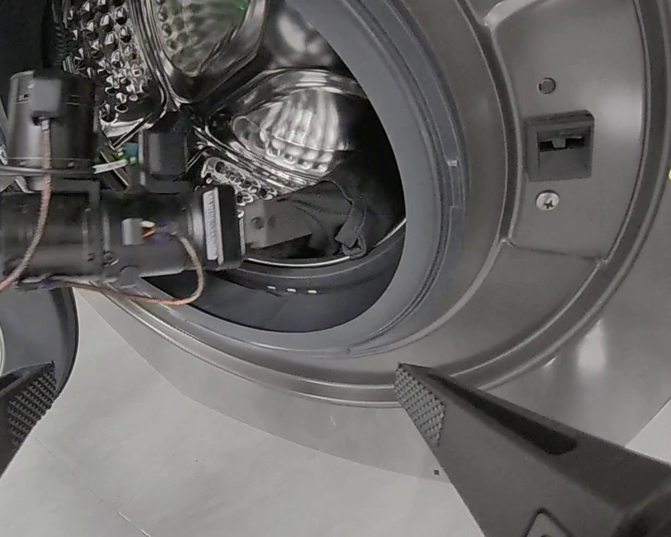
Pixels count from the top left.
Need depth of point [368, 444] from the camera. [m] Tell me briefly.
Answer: Approximately 0.410 m.
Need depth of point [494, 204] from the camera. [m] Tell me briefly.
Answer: Approximately 0.136 m.
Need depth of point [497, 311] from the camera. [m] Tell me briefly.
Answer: Approximately 0.183 m.
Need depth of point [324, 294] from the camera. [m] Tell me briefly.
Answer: Approximately 0.301 m.
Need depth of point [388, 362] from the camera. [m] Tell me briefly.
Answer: Approximately 0.260 m.
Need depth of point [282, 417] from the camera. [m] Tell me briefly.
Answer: Approximately 0.447 m.
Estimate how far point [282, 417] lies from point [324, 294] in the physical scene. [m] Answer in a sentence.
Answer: I'd say 0.225 m.
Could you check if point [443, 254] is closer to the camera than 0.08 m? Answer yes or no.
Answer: no
